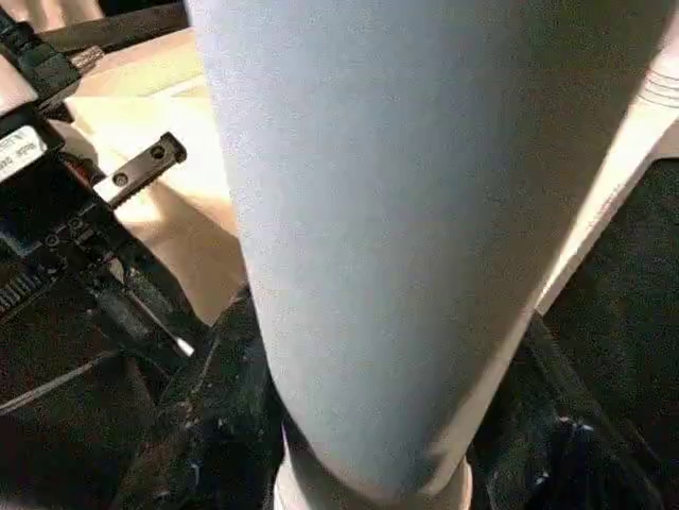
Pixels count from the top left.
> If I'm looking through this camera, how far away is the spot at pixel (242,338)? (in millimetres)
Around 73 millimetres
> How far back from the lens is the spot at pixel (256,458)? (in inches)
Around 2.6 inches
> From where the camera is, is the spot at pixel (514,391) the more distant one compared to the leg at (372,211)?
Yes
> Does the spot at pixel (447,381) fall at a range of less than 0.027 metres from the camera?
No
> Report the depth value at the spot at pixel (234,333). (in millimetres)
Around 73 millimetres
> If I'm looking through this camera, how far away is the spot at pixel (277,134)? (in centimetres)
Around 4.4 centimetres
